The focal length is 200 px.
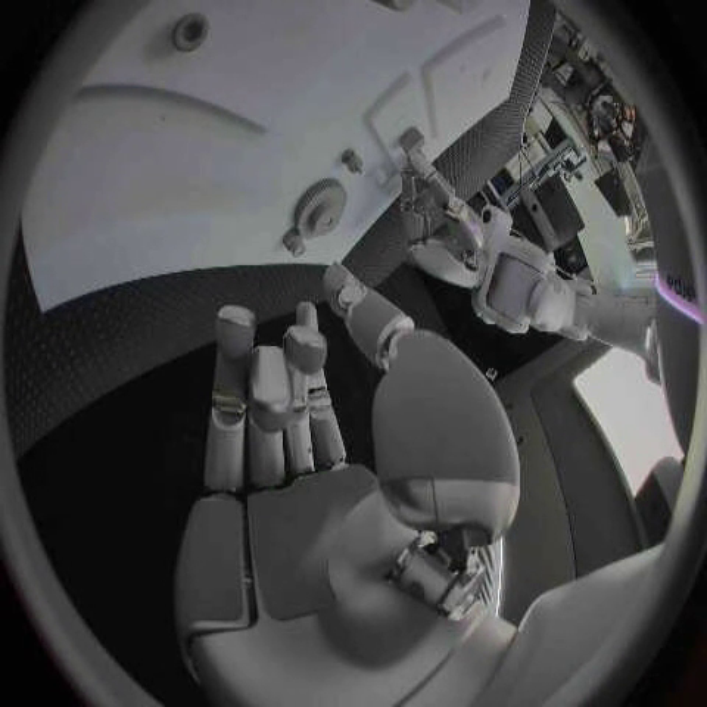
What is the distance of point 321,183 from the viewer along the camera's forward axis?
6.36 inches

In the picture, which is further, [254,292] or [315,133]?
[254,292]

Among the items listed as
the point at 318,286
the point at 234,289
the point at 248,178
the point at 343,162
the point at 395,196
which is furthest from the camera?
the point at 318,286

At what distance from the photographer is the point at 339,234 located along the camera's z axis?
272 millimetres

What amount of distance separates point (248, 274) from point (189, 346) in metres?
0.125

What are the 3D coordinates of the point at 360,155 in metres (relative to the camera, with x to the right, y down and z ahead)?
(0.012, -0.156, 0.159)

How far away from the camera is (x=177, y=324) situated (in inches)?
6.86

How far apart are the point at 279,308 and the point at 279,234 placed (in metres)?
0.173

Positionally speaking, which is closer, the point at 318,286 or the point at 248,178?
the point at 248,178

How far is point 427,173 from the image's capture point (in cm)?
17.1

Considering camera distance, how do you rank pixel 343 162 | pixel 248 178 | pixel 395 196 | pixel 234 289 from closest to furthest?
pixel 248 178 → pixel 343 162 → pixel 234 289 → pixel 395 196

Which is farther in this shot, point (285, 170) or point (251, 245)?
point (251, 245)

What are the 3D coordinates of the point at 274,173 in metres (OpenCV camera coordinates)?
(-0.057, -0.112, 0.124)

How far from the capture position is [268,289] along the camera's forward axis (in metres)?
0.270

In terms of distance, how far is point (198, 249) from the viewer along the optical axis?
127mm

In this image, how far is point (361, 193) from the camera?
8.54 inches

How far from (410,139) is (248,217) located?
17.0 centimetres

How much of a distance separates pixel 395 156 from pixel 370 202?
0.224 feet

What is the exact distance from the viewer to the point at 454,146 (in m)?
0.224

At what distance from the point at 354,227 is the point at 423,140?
15.3 cm

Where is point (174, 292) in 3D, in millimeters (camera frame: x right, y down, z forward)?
(-165, -46, 141)

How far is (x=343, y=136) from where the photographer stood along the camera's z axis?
13.0cm

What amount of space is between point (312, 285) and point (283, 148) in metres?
0.260
